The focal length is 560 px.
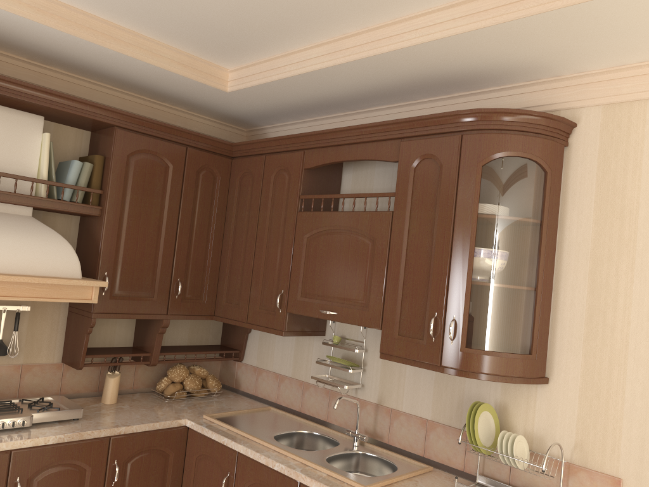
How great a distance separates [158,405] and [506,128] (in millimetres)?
2209

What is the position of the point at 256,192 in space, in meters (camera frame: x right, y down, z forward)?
(-0.37, -0.28, 3.08)

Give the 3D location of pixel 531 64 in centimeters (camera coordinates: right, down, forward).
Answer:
(79, -68, 215)

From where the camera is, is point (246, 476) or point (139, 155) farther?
point (139, 155)

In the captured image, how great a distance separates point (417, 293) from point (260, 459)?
97cm

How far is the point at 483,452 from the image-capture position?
7.05 ft

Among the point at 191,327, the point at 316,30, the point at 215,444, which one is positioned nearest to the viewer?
the point at 316,30

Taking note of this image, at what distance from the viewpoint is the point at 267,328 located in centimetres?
289

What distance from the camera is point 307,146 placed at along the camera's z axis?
2826 millimetres

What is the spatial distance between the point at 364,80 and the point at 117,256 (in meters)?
1.48

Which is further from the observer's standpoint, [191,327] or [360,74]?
[191,327]

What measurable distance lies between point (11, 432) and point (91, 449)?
1.07 ft

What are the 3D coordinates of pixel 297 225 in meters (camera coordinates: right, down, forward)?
(-0.14, -0.09, 2.82)

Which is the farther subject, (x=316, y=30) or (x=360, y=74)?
(x=360, y=74)

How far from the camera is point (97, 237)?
2785 mm

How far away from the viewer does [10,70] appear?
8.81ft

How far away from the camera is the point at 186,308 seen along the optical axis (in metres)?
3.09

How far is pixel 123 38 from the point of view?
8.13 ft

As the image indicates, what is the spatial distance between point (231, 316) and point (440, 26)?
6.12 ft

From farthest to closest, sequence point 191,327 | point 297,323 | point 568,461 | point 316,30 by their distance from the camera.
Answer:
point 191,327 → point 297,323 → point 316,30 → point 568,461

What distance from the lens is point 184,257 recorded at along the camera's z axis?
3073 mm

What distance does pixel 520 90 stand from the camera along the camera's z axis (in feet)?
7.76

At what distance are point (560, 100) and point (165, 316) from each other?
217 cm
